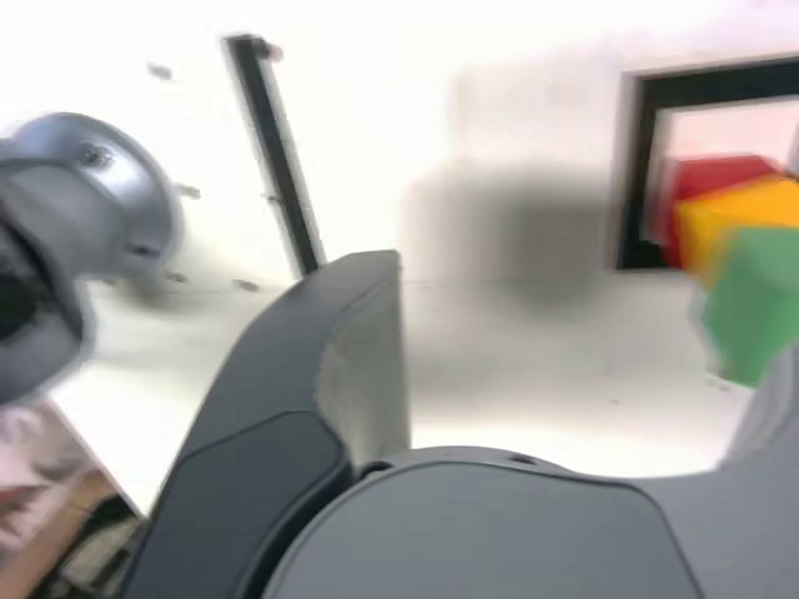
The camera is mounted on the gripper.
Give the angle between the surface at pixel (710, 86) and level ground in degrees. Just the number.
1
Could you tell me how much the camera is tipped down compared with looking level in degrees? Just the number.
53
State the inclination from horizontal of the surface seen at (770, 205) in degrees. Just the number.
83
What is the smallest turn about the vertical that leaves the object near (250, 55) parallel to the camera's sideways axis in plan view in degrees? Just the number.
81
